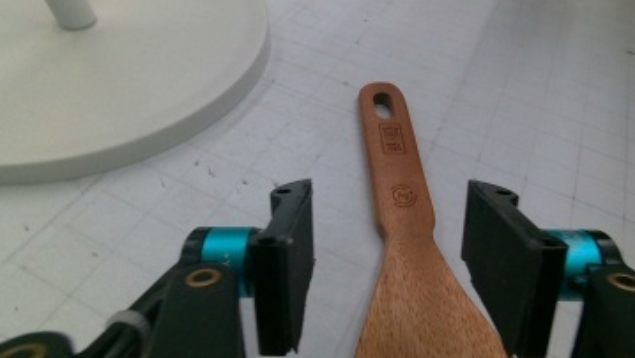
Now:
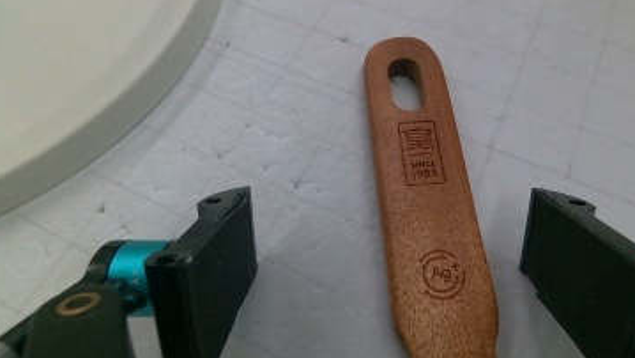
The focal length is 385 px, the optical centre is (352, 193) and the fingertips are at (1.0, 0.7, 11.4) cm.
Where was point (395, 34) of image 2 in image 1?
[377, 80]
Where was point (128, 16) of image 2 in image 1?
[215, 60]
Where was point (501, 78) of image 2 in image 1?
[440, 109]
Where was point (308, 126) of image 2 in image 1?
[324, 127]
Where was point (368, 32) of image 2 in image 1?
[361, 80]
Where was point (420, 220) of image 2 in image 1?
[391, 170]
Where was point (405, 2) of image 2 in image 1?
[383, 65]
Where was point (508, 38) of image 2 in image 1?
[444, 88]
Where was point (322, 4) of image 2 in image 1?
[332, 63]
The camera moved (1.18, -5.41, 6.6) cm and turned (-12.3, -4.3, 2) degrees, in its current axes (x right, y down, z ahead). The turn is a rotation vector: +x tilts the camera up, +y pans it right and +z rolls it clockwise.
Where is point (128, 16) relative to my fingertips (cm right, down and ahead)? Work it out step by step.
Match in image 1: (215, 60)
Lens distortion: small
With the camera's turn undone = (215, 60) rotated by (12.3, 4.3, -2) degrees = (228, -32)
Disparity in x = 228 - 128 = 100 px
Pixels from centre = 228 - 352 = -124 px
Depth = (focal length · move right - pixels from centre · move ahead) / disparity = (385 · 1.18 - (-124) · 6.6) / 100 = (454.3 - (-818.4)) / 100 = 1272.7 / 100 = 12.7 cm
Right of the camera = (x - centre x) · depth / focal length = (128 - 352) · 12.7 / 385 = -7.4 cm
Down from the camera = (y - centre y) · depth / focal length = (16 - 193) · 12.7 / 385 = -5.8 cm
Offset = (right, down, depth) - fingertips = (-7.4, -5.8, 12.7) - (1.0, 0.7, 11.4) = (-8.4, -6.5, 1.3) cm
Would the fingertips close on that exact spot? no
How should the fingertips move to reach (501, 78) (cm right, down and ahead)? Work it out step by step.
Match in image 1: (440, 109)
Lens distortion: small
With the camera's turn undone = (440, 109) rotated by (12.3, 4.3, -2) degrees = (474, 10)
Disparity in y = 10 - 78 = -68 px
Pixels from centre = 10 - 193 = -183 px
Depth = (focal length · move down - pixels from centre · move ahead) / disparity = (385 · (-5.41) - (-183) · 6.6) / (-68) = (-2082.85 - (-1207.8)) / (-68) = -875.05 / (-68) = 12.9 cm
Right of the camera = (x - centre x) · depth / focal length = (501 - 352) · 12.9 / 385 = 5.0 cm
Down from the camera = (y - centre y) · depth / focal length = (78 - 193) · 12.9 / 385 = -3.9 cm
Offset = (right, down, depth) - fingertips = (5.0, -3.9, 12.9) - (1.0, 0.7, 11.4) = (4.0, -4.6, 1.5) cm
Would the fingertips close on that exact spot? no
